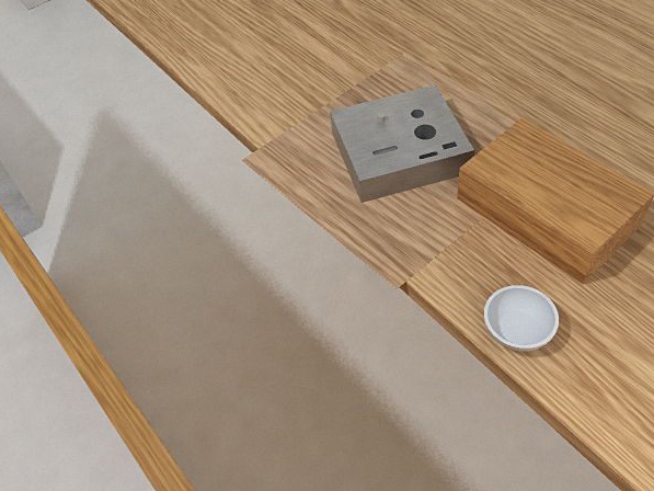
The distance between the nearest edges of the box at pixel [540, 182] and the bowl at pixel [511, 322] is 64 millimetres.
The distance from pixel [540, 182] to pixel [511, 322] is 193 millimetres.
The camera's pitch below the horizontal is 52°.
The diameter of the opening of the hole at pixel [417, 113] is 20 millimetres.
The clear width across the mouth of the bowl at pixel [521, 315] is 79 millimetres.
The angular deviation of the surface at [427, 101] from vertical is 90°.
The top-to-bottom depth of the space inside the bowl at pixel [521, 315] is 27 millimetres.
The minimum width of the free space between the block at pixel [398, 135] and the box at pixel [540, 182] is 17 millimetres.
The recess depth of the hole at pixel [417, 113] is 14 millimetres.
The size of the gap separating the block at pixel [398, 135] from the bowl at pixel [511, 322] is 216 millimetres.
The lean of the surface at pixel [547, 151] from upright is 90°.
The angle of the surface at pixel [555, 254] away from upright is 0°.
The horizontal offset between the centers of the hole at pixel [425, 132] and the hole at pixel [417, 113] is 41 millimetres.
